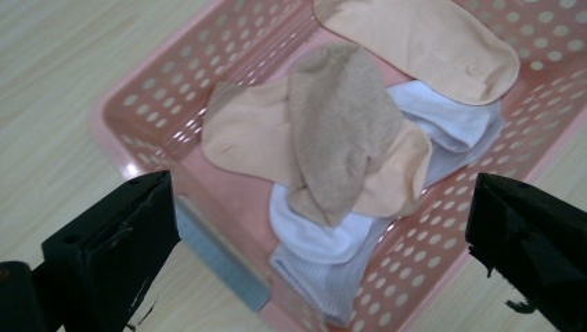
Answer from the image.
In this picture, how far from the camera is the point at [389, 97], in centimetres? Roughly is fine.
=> 22 cm
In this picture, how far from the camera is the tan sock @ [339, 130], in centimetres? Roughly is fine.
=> 22 cm
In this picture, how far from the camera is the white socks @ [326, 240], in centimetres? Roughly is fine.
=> 23 cm
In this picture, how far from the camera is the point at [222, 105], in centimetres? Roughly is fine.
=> 24 cm
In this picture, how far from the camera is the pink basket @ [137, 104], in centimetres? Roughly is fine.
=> 19 cm
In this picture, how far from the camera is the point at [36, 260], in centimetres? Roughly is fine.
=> 23 cm
